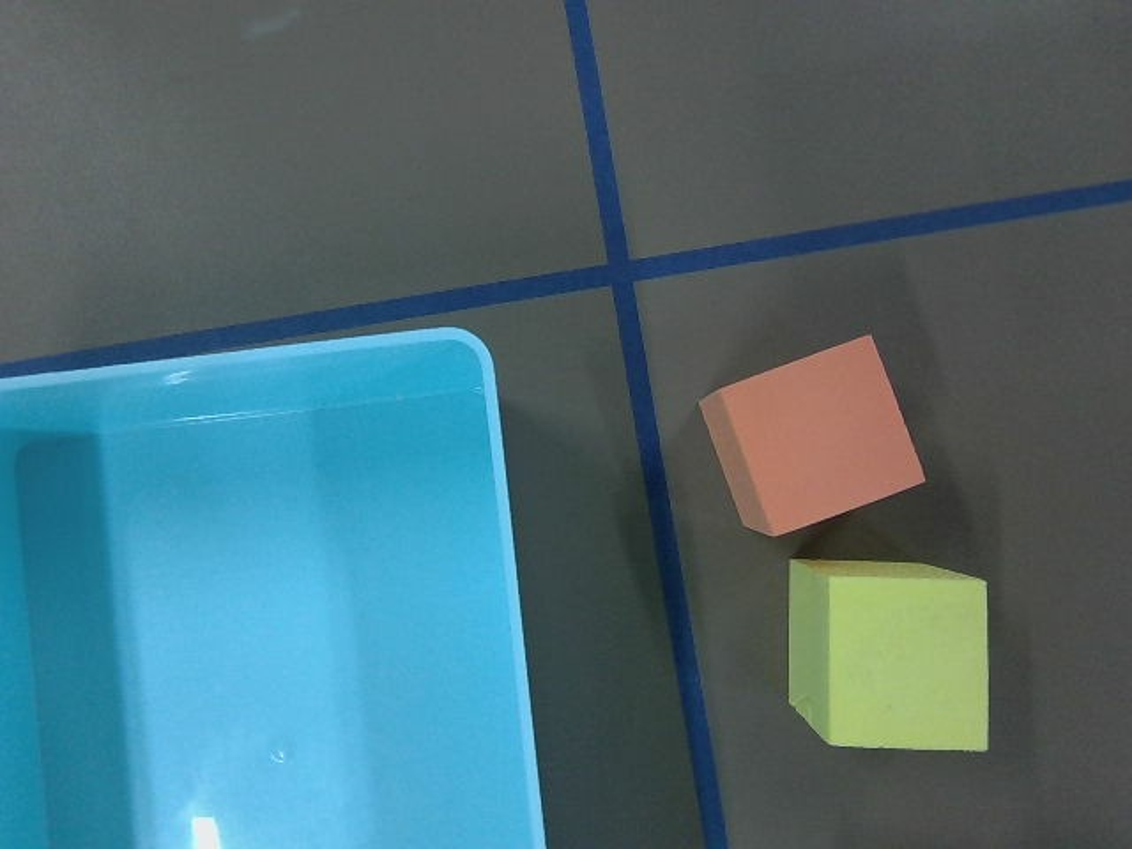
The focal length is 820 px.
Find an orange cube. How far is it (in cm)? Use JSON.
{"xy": [810, 441], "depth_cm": 31.7}
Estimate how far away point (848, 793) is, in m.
0.368
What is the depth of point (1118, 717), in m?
0.367
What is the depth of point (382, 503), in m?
0.373
